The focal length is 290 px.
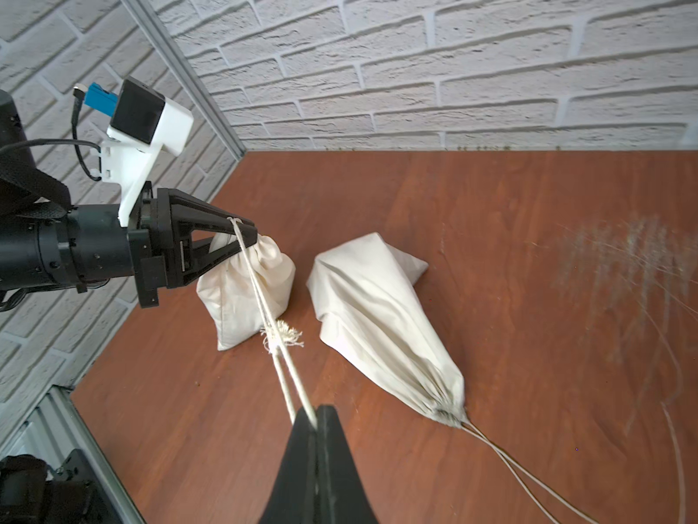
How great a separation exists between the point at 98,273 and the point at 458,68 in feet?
1.789

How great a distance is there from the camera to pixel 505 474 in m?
0.312

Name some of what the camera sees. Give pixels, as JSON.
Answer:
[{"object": "frayed knot", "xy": [286, 335]}, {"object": "soil bag", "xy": [245, 290]}]

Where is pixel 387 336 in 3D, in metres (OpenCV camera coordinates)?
(0.042, 0.080, 0.350)

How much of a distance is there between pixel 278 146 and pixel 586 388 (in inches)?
30.97

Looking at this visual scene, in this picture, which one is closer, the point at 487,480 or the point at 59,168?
the point at 487,480

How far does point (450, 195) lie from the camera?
0.516 m

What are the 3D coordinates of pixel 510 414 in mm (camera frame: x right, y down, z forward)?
(170, 151, 337)

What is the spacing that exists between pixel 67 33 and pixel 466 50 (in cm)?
73.8

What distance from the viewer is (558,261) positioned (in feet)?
1.330

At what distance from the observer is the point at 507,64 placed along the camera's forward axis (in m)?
0.456

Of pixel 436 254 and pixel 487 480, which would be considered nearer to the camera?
pixel 487 480

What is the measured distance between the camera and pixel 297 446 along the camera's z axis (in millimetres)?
75

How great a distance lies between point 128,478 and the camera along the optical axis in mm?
430

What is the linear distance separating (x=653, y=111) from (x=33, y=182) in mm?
674

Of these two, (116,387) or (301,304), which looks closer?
(301,304)

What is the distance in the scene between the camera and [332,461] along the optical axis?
7.0 centimetres

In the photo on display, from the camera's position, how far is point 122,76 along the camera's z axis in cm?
60.0
